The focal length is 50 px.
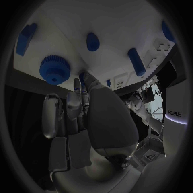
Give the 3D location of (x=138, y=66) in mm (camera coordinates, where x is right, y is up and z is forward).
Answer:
(67, 38, 63)

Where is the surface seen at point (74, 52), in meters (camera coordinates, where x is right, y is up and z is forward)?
(-0.034, 0.057, 0.074)

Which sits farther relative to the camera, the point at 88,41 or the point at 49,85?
the point at 49,85

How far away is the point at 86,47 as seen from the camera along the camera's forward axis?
0.194 ft

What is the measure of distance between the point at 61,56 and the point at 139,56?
0.13m

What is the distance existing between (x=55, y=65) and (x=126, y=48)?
0.12 metres

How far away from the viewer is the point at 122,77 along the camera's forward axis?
6.80 inches

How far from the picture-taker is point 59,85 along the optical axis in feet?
0.48

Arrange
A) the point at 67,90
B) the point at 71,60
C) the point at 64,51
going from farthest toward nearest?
the point at 67,90
the point at 71,60
the point at 64,51

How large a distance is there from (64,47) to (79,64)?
0.04 m

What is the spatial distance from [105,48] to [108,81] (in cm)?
12.7

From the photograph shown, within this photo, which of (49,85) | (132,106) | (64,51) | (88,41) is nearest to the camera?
(88,41)

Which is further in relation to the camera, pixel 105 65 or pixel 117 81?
pixel 117 81

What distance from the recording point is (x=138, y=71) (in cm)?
6.4

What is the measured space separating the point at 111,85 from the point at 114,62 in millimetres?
158

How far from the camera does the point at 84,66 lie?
0.11m

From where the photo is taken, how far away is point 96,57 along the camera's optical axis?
7.9 cm

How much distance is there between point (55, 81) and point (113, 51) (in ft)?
0.37

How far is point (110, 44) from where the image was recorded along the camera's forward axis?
0.06 meters

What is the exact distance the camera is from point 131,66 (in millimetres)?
135

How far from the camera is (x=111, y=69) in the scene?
0.12 meters

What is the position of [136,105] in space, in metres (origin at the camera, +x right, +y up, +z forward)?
(0.315, -0.058, 0.342)

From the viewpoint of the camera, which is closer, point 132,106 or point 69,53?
point 69,53
